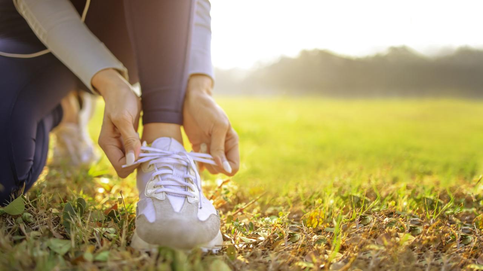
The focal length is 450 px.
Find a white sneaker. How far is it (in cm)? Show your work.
Location: (173, 200)
Endpoints: (159, 138), (186, 249)
Size in pixels = √((186 - 159)² + (249 - 138)²) = 114 px
Physical size ≈ 14.0 cm
Distance from the camera = focal length × physical size / size in pixels = 450 × 14.0 / 114 = 55.3 cm
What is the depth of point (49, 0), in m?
0.66
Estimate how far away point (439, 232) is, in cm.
55.2
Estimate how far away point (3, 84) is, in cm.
65.1
